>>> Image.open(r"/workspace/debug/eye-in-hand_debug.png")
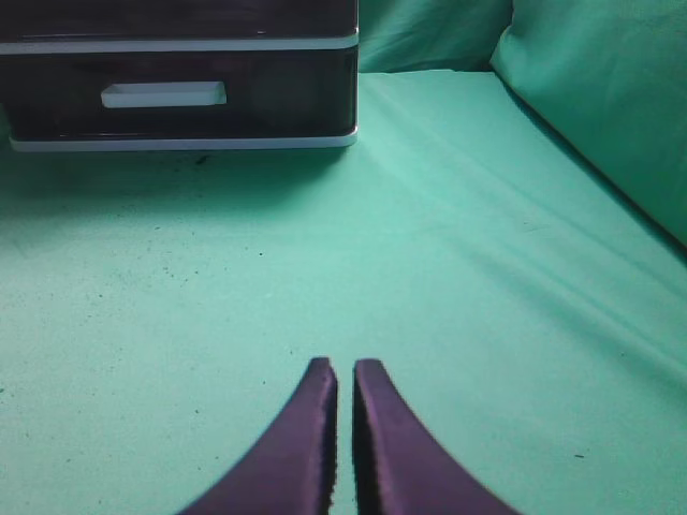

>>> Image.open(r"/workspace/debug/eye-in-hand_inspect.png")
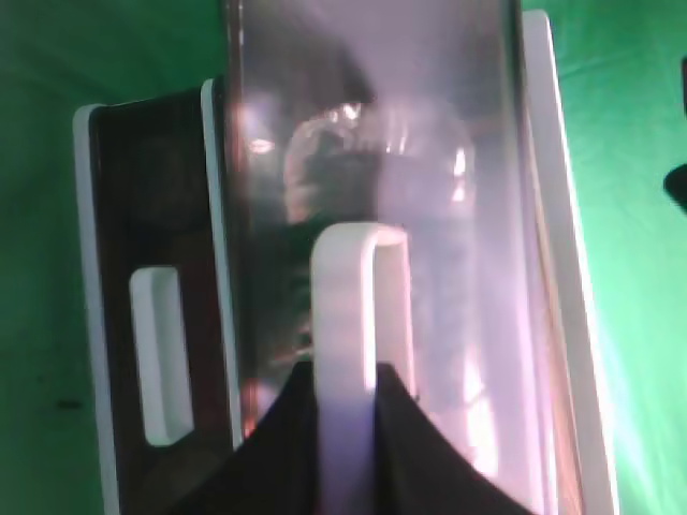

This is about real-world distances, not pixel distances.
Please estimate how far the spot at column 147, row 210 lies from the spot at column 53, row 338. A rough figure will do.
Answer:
About 0.09 metres.
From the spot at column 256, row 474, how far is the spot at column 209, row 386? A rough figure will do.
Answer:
~0.26 metres
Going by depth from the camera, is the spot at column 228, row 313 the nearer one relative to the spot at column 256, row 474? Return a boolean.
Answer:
false
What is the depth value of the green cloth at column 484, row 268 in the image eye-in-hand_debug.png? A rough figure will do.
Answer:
0.35 metres from the camera.
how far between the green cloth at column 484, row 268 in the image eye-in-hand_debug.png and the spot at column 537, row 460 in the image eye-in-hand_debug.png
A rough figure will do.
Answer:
The distance is about 0.13 metres.
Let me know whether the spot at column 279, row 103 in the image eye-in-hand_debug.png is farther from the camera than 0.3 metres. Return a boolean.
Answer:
true
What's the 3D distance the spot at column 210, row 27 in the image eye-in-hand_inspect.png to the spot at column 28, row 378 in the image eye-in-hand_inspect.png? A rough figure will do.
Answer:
Estimated: 0.47 metres.
